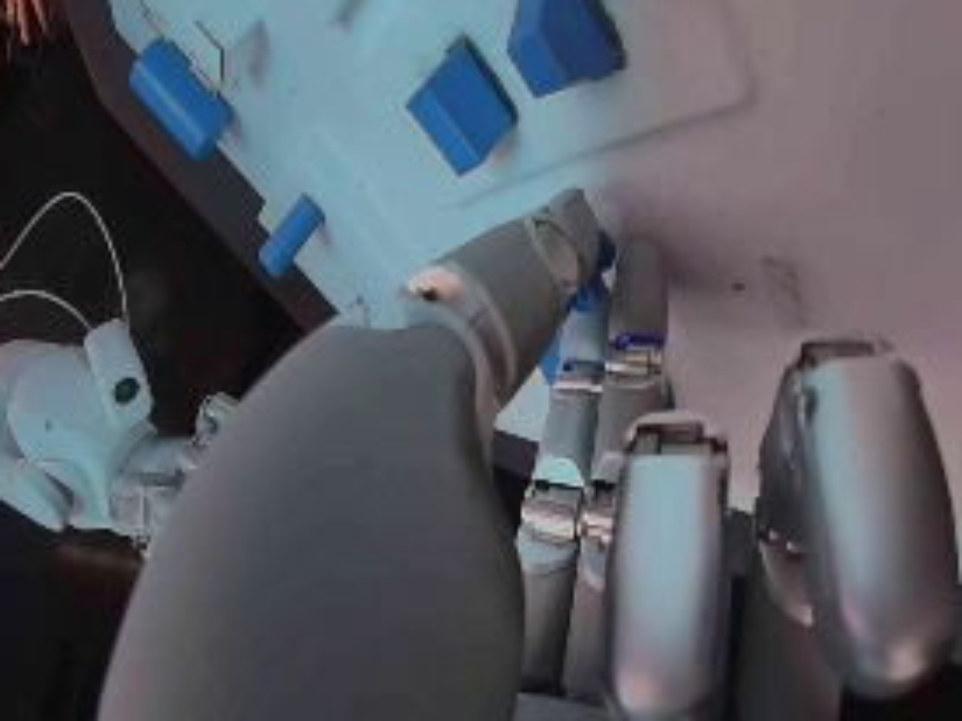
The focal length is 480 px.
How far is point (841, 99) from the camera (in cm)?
6.5
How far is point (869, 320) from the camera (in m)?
0.092
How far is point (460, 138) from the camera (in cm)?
10.5
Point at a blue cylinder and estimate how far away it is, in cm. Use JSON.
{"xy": [306, 218], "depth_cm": 22.5}
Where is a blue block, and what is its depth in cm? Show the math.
Pixel: (463, 106)
Opposite edges: (435, 71), (492, 147)
Apparent size = sqrt((492 - 435)**2 + (147 - 71)**2) = 95 px
Real size ~ 2.0 cm
Distance from the camera = focal length * real size / apparent size = 480 * 2.0 / 95 = 10.1 cm
